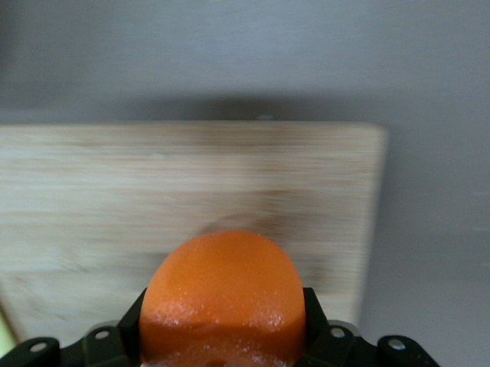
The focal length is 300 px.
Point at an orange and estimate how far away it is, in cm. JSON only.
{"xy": [223, 305], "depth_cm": 11.1}
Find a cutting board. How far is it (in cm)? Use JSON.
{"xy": [101, 198], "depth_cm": 16.6}
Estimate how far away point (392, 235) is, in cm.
18.5
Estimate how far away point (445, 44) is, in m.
0.15
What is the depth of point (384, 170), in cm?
17.1
